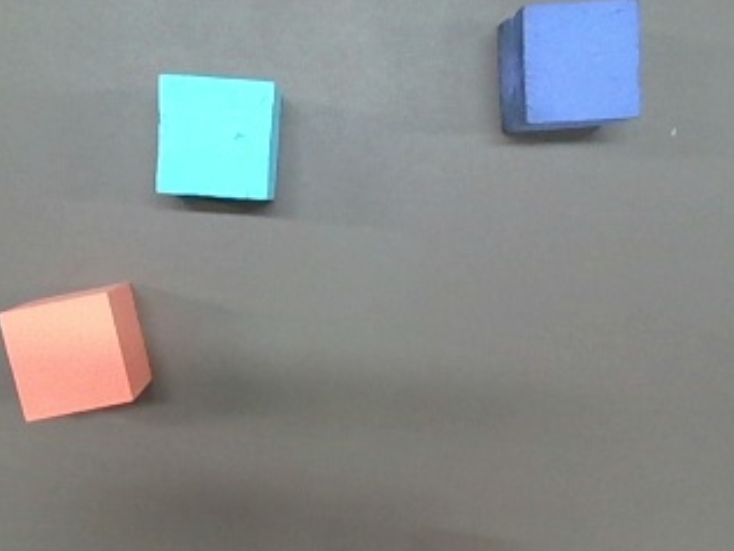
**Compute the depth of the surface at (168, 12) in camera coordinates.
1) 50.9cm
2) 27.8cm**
1)

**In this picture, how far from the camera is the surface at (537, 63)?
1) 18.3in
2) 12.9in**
1)

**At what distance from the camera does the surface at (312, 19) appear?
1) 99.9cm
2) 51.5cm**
2)

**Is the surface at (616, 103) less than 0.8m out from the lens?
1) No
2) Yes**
2)

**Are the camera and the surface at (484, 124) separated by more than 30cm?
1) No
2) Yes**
2)

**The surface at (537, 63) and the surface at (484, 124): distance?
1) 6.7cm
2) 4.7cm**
1)

